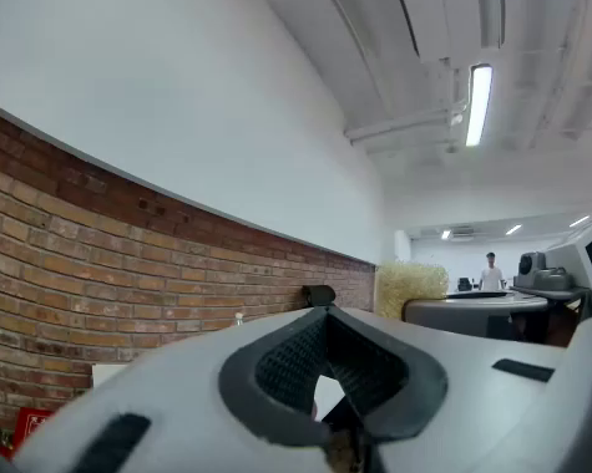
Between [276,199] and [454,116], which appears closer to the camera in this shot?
[276,199]

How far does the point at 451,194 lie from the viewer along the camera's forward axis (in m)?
2.44

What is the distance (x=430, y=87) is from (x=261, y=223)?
238.3 cm

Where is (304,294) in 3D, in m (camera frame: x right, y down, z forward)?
(0.062, 0.453, 1.457)

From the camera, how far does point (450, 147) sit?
1.81m

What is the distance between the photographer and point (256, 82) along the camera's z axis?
2.993 ft

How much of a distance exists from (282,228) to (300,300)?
2.093ft

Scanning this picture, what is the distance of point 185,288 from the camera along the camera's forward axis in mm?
787

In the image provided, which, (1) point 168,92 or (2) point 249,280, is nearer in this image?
(1) point 168,92

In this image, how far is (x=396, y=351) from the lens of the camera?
0.204 ft

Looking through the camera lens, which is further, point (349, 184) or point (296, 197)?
point (349, 184)

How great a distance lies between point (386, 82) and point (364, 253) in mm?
2041

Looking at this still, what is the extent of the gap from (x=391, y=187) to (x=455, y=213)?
1.20m

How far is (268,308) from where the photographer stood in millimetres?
1158

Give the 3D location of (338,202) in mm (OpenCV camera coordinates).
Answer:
(387, -314, 1682)

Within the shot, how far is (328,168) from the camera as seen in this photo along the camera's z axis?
1.57m

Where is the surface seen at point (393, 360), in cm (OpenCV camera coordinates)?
(3.6, 4.9, 6.1)

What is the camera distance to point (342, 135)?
1.87m

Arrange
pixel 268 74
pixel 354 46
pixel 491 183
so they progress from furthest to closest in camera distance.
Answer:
pixel 491 183, pixel 354 46, pixel 268 74

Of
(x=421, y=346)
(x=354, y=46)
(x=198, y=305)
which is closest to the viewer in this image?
(x=421, y=346)

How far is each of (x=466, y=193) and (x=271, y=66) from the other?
3275mm

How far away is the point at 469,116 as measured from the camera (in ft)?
4.17

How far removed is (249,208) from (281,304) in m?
0.69
